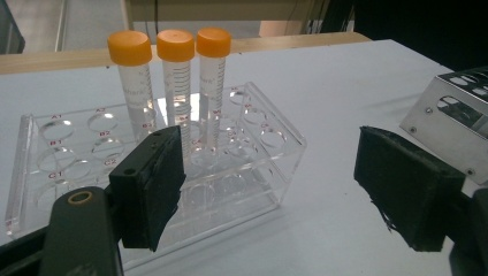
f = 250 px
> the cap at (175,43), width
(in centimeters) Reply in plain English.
roughly 2.0cm
